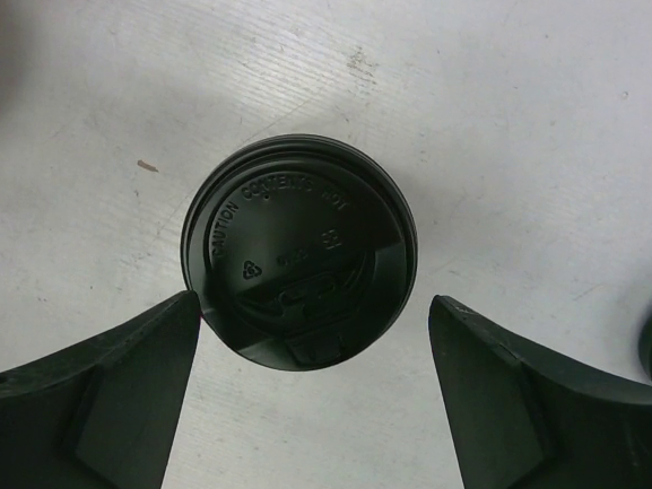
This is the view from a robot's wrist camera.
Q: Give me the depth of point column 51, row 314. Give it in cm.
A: 27.1cm
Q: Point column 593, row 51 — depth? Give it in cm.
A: 23.1cm
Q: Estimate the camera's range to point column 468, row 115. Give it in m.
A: 0.239m
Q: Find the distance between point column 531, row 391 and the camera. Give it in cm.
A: 7.9cm
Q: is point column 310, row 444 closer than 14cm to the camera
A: no
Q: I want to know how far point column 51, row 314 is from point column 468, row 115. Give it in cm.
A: 27.3cm
